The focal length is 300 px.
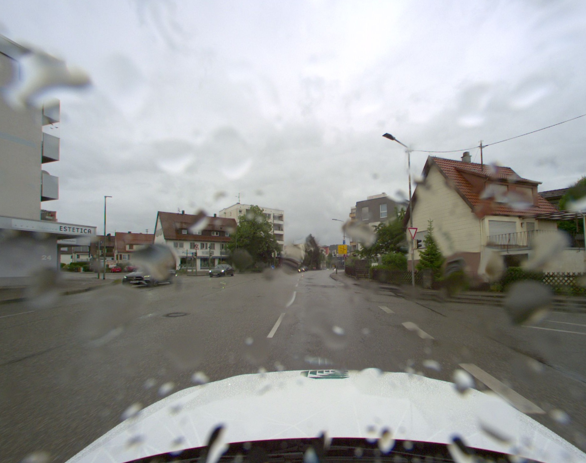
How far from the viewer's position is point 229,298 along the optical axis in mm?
12448

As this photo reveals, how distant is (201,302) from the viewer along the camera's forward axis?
11.7 meters

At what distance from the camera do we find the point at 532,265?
43.4 ft

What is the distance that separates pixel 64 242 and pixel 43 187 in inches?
316

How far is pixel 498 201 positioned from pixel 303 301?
610 inches

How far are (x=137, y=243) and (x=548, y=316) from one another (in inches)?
3405

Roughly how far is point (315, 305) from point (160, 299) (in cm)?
666

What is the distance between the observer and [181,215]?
225 ft

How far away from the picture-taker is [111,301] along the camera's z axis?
11905 millimetres

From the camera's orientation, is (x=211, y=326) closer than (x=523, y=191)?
Yes

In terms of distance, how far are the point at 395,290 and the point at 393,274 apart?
2.67 metres

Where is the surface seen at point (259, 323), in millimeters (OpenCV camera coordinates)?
(-794, 2241, 7161)

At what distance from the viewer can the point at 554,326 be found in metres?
5.89

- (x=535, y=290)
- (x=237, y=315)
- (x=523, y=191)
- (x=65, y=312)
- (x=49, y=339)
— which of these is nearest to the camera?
(x=49, y=339)

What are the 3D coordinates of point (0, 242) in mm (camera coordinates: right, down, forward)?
(-17436, 736, 19513)

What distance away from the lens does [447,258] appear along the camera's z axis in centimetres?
1950

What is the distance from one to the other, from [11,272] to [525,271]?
94.9ft

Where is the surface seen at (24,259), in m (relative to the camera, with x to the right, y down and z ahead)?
(-16.96, 1.90, 20.44)

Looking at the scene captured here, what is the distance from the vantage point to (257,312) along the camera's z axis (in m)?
8.96

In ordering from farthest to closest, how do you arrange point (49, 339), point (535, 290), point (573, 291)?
1. point (535, 290)
2. point (573, 291)
3. point (49, 339)

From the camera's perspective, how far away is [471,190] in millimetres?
18479

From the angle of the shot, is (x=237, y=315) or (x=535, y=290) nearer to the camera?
(x=237, y=315)

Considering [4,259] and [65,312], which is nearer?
[65,312]
